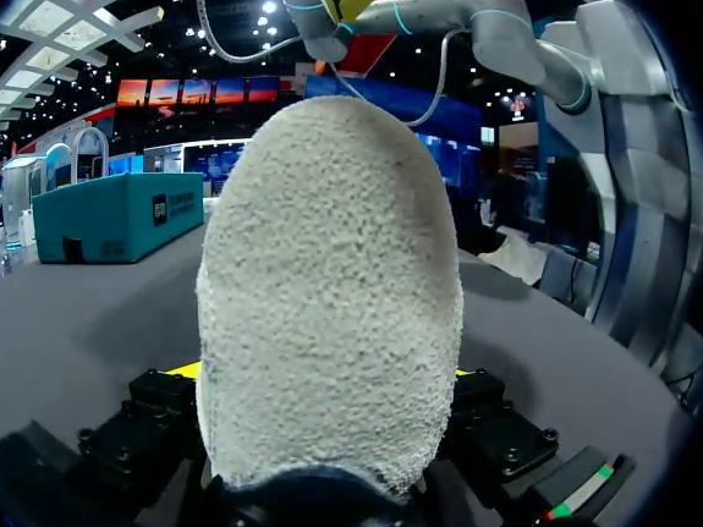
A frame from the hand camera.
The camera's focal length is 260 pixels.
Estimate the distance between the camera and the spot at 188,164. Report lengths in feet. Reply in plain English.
The spot at 188,164 appears at a camera distance of 14.1 ft.
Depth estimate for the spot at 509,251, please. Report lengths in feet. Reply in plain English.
The spot at 509,251 has a depth from the camera of 6.1 ft.
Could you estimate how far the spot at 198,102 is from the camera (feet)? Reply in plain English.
The estimated depth of the spot at 198,102 from the camera is 12.9 ft.
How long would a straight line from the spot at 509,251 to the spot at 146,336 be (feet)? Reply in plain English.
A string stretched from the spot at 509,251 to the spot at 146,336 would measure 7.4 ft.
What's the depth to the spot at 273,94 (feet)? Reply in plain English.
The range from the camera to the spot at 273,94 is 14.5 ft.
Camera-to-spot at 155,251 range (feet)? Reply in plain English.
In this image, the depth of the spot at 155,251 is roughly 1.2 ft.
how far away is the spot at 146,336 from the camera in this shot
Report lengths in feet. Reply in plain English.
The distance between the lens and the spot at 146,336 is 0.5 ft.
